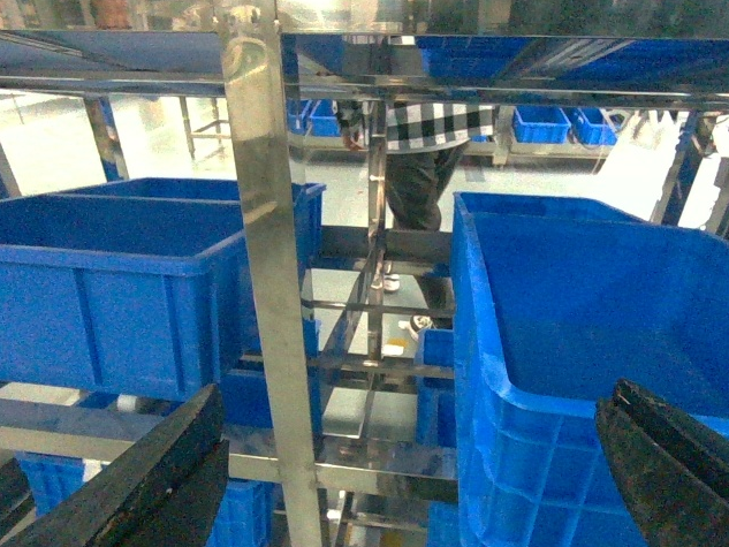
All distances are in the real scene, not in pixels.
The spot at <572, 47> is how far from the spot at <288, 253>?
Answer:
roughly 253 millimetres
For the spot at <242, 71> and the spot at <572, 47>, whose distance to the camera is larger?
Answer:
the spot at <572, 47>
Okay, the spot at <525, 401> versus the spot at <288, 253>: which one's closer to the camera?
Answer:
the spot at <525, 401>
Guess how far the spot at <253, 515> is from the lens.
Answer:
roughly 724 millimetres
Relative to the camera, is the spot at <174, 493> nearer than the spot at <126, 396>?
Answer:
yes
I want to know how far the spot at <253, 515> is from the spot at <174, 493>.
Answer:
roughly 745 millimetres
